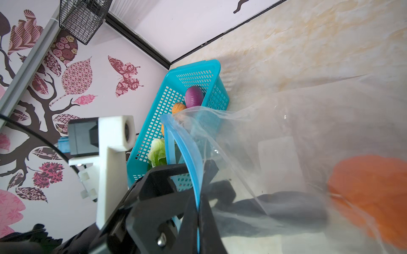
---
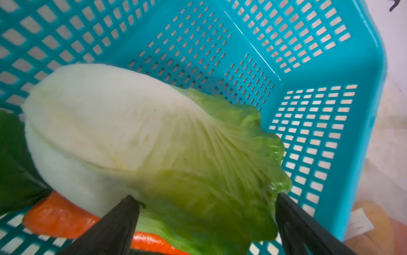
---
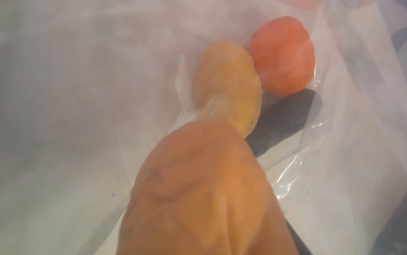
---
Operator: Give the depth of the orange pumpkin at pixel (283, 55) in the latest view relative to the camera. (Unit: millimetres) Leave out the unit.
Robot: 203
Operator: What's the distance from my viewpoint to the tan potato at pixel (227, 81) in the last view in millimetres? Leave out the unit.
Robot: 183
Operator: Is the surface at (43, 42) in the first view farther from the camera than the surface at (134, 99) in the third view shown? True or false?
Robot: true
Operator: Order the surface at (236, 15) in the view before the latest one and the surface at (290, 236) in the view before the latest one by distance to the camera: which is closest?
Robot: surface at (290, 236) in the view before the latest one
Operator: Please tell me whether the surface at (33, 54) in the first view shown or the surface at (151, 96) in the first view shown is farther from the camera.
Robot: surface at (151, 96) in the first view shown
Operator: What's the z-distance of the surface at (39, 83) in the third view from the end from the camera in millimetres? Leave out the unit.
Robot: 507
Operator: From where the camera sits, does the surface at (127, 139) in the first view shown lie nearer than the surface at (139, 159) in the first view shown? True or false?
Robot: true
